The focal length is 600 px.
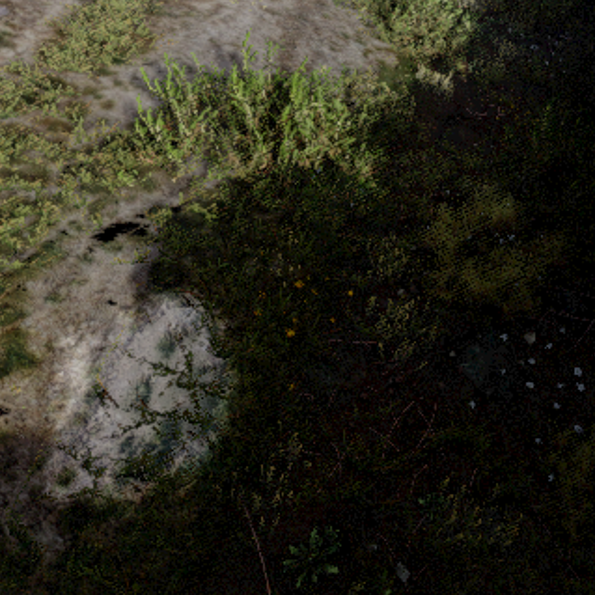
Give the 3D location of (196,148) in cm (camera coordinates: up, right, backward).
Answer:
(111, -71, -444)

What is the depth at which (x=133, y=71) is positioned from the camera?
5123mm

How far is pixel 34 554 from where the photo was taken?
293cm

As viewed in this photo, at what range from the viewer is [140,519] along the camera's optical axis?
3066 millimetres

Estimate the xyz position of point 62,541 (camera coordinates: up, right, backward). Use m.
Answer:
(-0.97, -0.93, -2.97)

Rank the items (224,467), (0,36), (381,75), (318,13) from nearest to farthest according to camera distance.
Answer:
(224,467), (0,36), (381,75), (318,13)

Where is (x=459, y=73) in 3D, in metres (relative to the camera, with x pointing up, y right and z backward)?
(2.45, 1.77, -6.04)

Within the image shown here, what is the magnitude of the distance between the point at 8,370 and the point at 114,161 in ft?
5.09

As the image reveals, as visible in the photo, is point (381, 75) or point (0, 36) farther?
point (381, 75)

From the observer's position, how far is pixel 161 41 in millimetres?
5470

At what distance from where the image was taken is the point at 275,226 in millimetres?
4081

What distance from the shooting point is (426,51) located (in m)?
6.15

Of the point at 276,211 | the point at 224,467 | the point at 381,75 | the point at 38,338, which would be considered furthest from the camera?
the point at 381,75

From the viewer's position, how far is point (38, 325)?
11.6 ft

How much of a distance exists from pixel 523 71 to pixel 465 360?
4290mm

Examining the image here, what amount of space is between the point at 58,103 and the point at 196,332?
2387 millimetres

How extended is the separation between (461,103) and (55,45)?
12.4 feet

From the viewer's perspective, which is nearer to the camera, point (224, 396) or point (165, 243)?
point (224, 396)

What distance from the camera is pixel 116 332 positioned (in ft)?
11.6

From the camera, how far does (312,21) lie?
6.10 m

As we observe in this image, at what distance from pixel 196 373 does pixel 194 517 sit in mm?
714

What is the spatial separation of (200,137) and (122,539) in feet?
8.67

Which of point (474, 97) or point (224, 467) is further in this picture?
point (474, 97)
